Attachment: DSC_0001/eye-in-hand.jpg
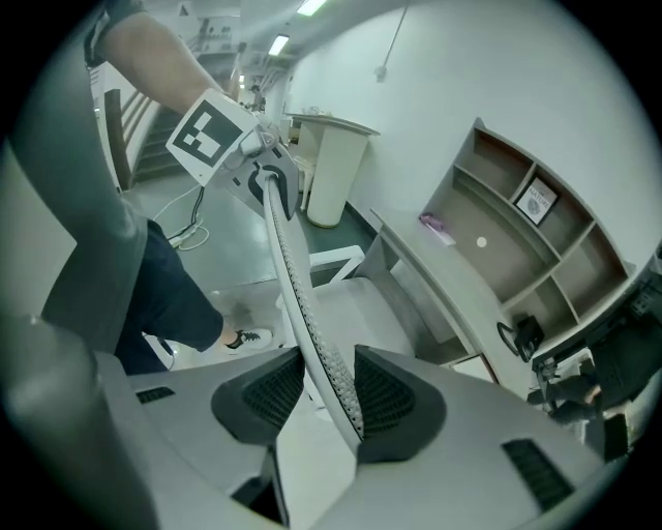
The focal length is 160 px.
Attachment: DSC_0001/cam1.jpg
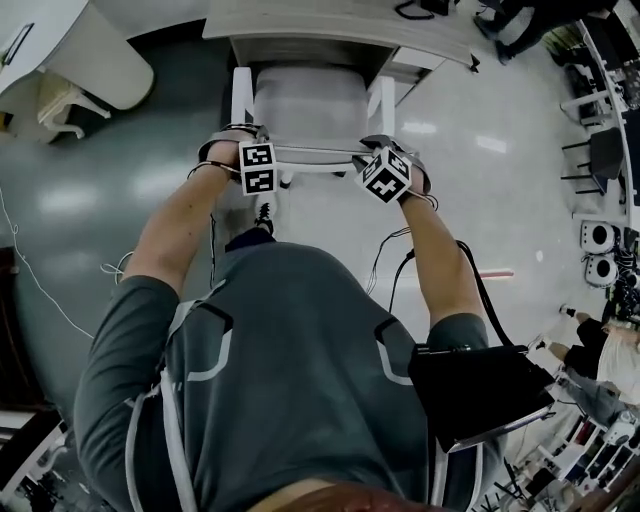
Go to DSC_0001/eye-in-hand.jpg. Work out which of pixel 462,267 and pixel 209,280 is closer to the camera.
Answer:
pixel 462,267
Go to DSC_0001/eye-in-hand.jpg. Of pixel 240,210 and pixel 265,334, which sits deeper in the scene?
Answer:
pixel 240,210
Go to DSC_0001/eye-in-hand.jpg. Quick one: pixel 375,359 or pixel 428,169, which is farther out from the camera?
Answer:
pixel 428,169
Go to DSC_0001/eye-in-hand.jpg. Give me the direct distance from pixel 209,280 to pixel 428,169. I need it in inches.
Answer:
~55.6in
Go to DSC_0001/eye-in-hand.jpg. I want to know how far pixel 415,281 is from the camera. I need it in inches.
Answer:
~36.2in
